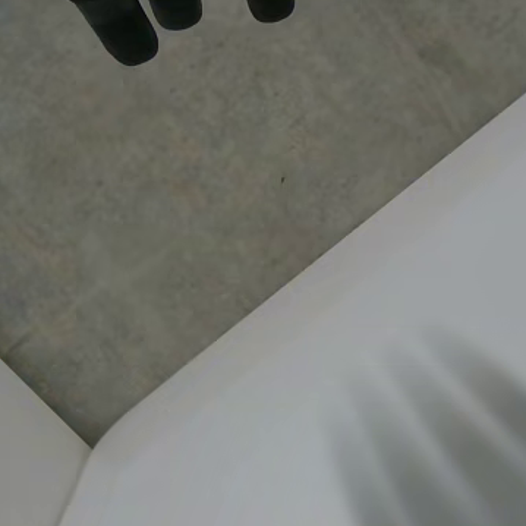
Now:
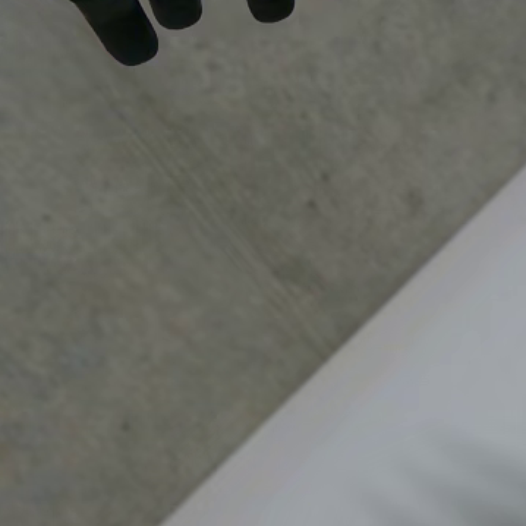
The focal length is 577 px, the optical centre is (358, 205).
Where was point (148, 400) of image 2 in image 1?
[302, 159]
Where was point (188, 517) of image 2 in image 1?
[337, 256]
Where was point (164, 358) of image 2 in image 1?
[317, 123]
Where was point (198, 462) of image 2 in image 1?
[343, 217]
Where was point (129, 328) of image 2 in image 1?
[287, 93]
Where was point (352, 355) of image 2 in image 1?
[490, 135]
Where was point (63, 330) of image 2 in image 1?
[231, 88]
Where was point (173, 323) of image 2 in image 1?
[325, 92]
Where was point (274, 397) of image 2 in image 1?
[412, 170]
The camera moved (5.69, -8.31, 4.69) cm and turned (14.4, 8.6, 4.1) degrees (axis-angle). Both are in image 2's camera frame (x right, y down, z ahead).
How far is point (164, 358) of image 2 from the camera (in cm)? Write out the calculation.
Match in image 1: (317, 123)
Lens distortion: small
Without the rotation = (317, 123) rotated by (-14.4, -8.6, -4.1) degrees = (228, 275)
Disparity in y = 275 − 358 = -83 px
Pixels from centre = 275 − 205 = 70 px
Depth = (focal length × move down − pixels from centre × move ahead) ÷ disparity = (577 × (-8.31) − 70 × 4.69) ÷ (-83) = (-4794.87 − 328.3) ÷ (-83) = -5123.17 ÷ (-83) = 61.7 cm
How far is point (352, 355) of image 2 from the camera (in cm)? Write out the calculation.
Match in image 1: (490, 135)
Lens distortion: small
Without the rotation = (490, 135) rotated by (-14.4, -8.6, -4.1) degrees = (401, 275)
Disparity in y = 275 − 355 = -80 px
Pixels from centre = 275 − 205 = 70 px
Depth = (focal length × move down − pixels from centre × move ahead) ÷ disparity = (577 × (-8.31) − 70 × 4.69) ÷ (-80) = (-4794.87 − 328.3) ÷ (-80) = -5123.17 ÷ (-80) = 64.0 cm
